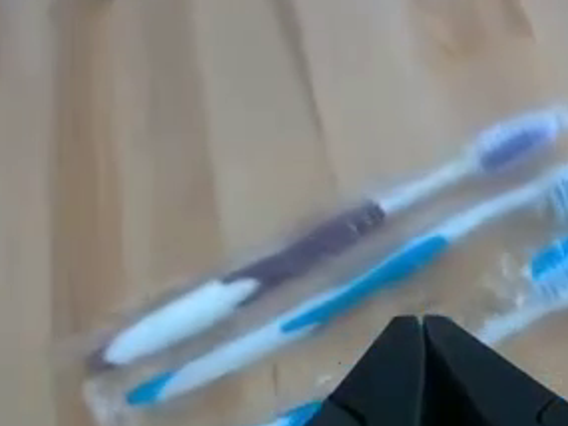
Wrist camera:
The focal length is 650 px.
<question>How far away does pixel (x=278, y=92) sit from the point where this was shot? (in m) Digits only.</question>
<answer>0.264</answer>
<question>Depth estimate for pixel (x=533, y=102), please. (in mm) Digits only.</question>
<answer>216</answer>
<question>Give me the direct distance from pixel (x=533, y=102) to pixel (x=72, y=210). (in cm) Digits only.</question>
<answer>18.7</answer>
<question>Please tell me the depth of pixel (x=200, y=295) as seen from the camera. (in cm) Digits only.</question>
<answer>22.7</answer>
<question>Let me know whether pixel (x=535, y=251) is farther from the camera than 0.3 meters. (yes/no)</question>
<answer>no</answer>
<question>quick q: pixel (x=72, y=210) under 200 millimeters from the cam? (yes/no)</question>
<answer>no</answer>
